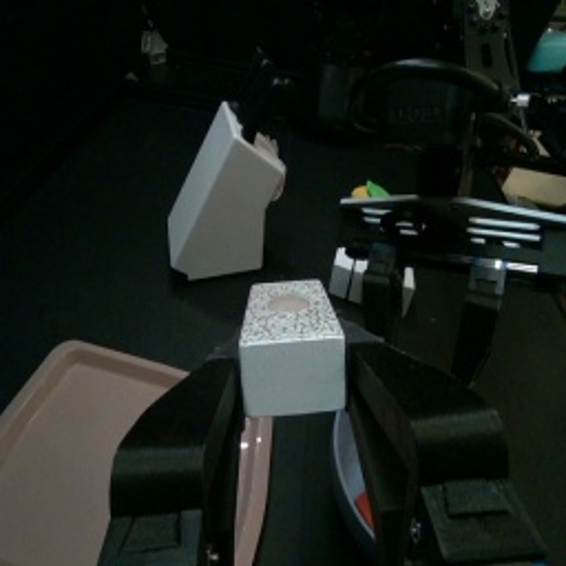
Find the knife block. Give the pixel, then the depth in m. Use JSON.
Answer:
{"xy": [231, 193], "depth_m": 0.353}

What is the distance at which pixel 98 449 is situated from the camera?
278mm

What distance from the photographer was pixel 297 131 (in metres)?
0.619

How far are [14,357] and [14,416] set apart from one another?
0.060 metres

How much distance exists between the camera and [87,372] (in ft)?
1.037

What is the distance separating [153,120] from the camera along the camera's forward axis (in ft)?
1.962

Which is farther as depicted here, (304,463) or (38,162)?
(38,162)

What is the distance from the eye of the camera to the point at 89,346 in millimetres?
324

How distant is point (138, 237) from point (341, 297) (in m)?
0.253

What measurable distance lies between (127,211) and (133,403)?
0.224m

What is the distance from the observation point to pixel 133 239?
0.423 meters

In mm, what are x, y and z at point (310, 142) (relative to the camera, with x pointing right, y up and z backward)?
(46, 186, -601)

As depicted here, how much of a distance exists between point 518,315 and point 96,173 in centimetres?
57.4

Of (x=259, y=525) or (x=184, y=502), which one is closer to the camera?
(x=184, y=502)

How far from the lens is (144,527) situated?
69 millimetres

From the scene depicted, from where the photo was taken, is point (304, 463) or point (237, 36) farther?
point (237, 36)

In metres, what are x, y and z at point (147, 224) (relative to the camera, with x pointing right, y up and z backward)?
(-0.175, 0.059, -0.442)

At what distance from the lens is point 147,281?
1.267ft

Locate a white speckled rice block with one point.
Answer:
[290, 348]
